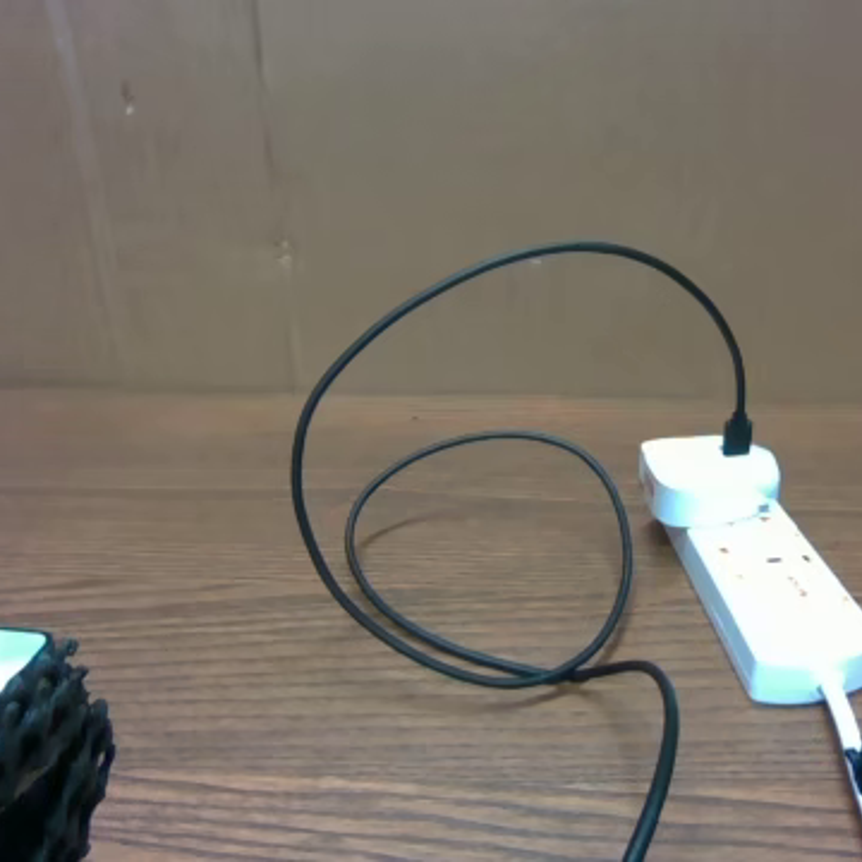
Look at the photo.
white socket (x, y) = (767, 587)
